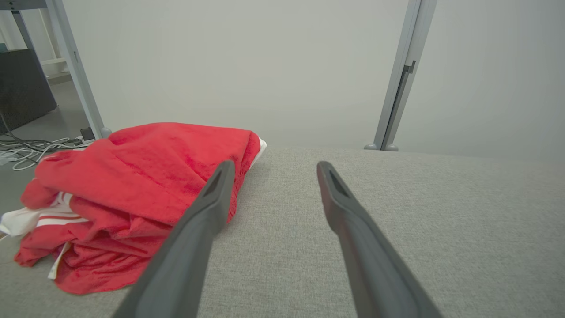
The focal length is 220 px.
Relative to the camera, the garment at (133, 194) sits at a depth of 18.1 centimetres.
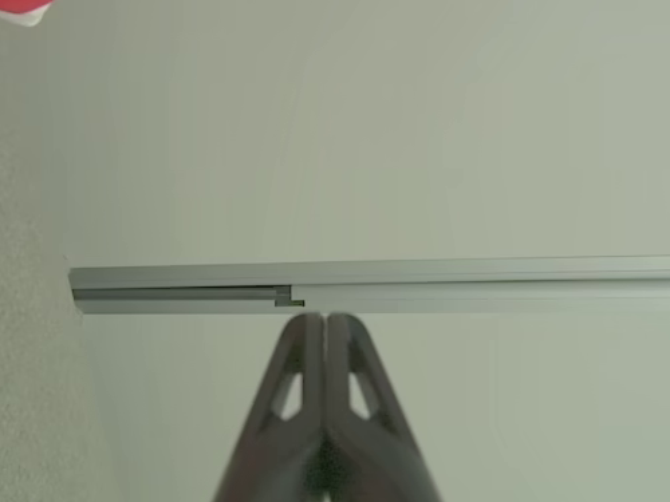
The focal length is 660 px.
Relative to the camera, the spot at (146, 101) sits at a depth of 64.9 centimetres.
